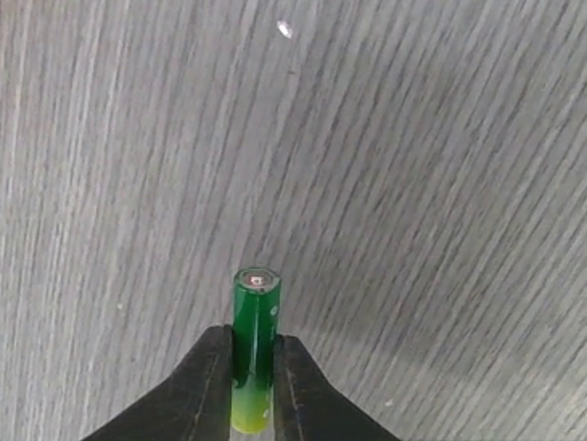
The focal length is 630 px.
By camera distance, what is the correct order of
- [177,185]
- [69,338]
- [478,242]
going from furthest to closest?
[69,338], [177,185], [478,242]

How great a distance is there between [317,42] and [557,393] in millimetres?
92

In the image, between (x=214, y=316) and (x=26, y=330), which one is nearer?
(x=214, y=316)

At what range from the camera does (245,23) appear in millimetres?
141

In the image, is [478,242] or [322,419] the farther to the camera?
[478,242]

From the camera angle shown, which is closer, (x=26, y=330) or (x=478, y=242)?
(x=478, y=242)

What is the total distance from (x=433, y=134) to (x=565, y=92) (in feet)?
0.083

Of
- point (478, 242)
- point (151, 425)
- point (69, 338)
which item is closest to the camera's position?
point (151, 425)

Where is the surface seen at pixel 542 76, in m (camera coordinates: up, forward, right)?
(0.026, 0.121, 0.046)

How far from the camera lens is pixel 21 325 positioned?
0.659ft

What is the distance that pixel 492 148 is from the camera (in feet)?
0.422

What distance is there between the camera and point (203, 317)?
170 mm

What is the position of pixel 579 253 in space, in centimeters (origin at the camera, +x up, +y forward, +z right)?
(-0.7, 12.8, 5.7)

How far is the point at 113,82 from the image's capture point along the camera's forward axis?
15.9 cm

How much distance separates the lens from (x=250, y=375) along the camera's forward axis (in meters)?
0.139

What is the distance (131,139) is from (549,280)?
0.105 meters

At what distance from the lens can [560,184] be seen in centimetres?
12.5

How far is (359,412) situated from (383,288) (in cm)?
5.4

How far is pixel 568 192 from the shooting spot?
4.93 inches

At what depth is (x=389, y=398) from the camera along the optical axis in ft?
0.505

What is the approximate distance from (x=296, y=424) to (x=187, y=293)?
0.284ft

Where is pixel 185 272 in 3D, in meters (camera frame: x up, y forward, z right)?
(-0.014, 0.168, -0.029)

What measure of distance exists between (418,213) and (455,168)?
1.3 cm
